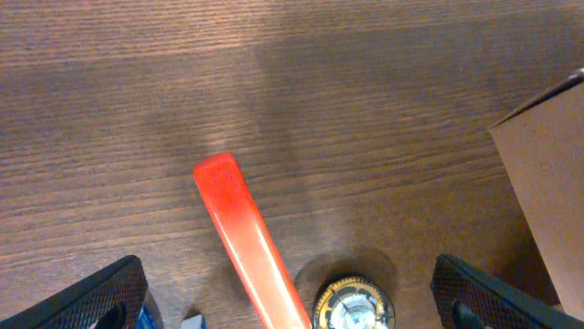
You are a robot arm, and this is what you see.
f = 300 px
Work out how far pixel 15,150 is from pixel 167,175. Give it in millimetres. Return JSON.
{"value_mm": 79}
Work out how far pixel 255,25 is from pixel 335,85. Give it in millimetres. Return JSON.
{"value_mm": 59}
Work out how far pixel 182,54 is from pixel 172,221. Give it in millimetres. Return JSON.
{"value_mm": 96}
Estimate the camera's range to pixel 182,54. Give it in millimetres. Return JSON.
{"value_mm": 170}
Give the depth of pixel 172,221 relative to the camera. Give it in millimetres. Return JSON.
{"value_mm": 169}
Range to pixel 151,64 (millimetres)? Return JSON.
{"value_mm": 167}
